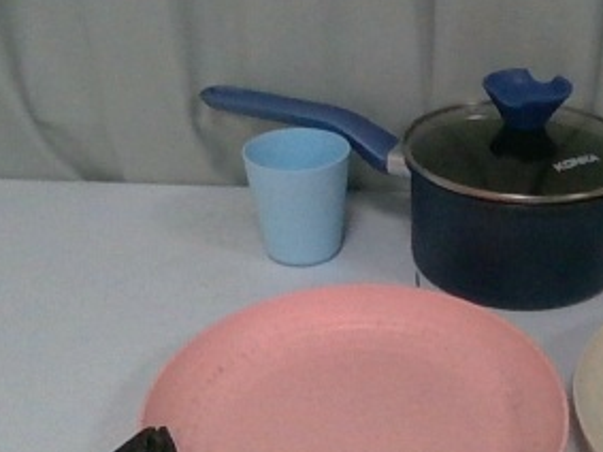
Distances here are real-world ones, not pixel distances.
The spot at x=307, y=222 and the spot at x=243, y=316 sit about 10.3 cm from each other.
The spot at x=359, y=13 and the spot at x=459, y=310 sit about 24.1 cm from each other.
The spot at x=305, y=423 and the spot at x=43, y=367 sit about 17.8 cm from each other.
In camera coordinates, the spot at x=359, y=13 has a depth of 63.5 cm.
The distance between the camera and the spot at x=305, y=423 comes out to 47.8 cm.
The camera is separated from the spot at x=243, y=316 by 53.4 cm.
